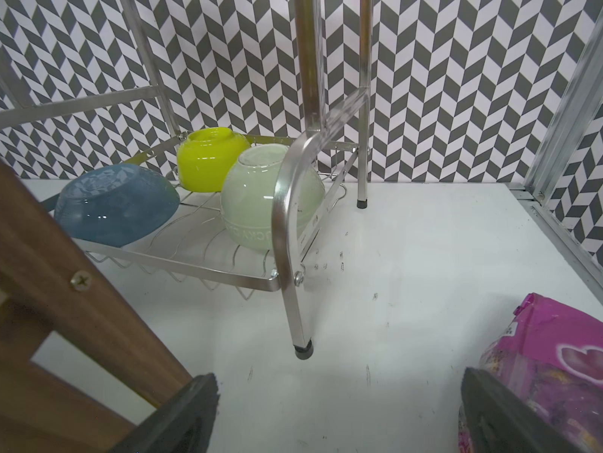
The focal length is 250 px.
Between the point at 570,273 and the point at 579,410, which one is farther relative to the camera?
the point at 570,273

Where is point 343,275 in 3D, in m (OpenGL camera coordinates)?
(0.049, -0.052, -0.285)

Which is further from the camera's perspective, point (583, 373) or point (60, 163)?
point (60, 163)

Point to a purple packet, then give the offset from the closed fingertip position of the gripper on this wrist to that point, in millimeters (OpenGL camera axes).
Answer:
[567, 372], offset (148, -27, -46)

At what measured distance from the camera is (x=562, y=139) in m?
0.367

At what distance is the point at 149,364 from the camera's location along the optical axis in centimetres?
13.3

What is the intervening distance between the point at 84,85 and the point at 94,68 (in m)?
0.038

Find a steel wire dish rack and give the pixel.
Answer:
[285,219]

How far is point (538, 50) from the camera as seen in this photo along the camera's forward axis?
327 mm

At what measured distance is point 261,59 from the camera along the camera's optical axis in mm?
388

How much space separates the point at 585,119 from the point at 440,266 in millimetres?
310

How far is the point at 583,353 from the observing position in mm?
145

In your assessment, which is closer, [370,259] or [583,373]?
[583,373]

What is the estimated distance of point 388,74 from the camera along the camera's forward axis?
1.222 feet

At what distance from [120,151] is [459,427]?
629mm

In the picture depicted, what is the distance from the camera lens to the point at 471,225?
1.116 ft

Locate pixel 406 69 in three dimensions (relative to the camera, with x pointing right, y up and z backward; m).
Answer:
(0.155, 0.213, -0.367)

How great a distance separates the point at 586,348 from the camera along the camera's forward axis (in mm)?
146

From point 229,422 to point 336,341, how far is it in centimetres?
10.2
